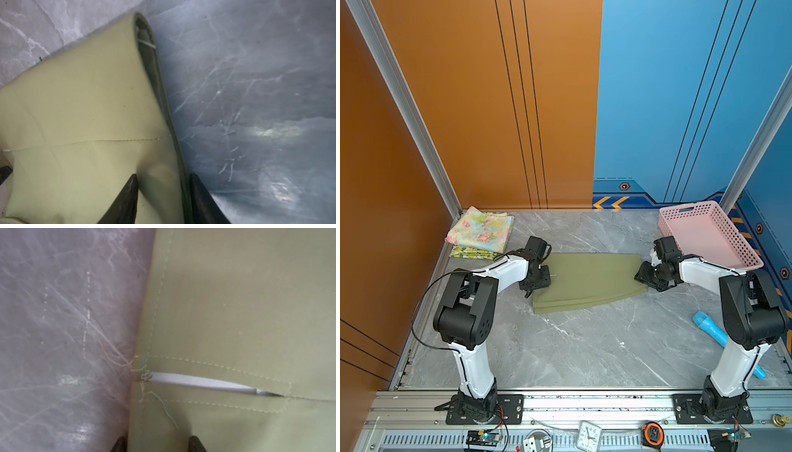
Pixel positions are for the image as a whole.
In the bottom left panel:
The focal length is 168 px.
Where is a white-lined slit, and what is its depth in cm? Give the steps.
Pixel: (204, 384)
Opposite edges: (141, 375), (263, 390)
Size in pixels = √((263 − 141)² + (390 − 375)²) = 123 px
Real size ≈ 7.0 cm
Distance = focal length × real size ÷ size in pixels = 168 × 7.0 ÷ 123 = 9.6 cm
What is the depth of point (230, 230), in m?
0.077
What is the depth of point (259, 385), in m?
0.094
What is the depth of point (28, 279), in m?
0.079
